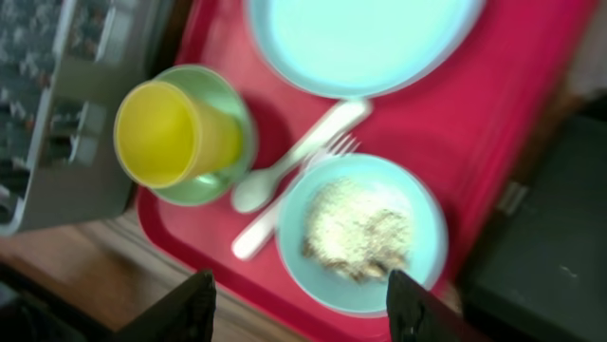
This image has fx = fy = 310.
To reach the red tray at (448, 126) in this image, which way should the round pale blue plate at (348, 47) go vertically?
down
Look at the round pale blue plate at (348, 47): is the red tray at (448, 126) to its left or its right in the photo?
right
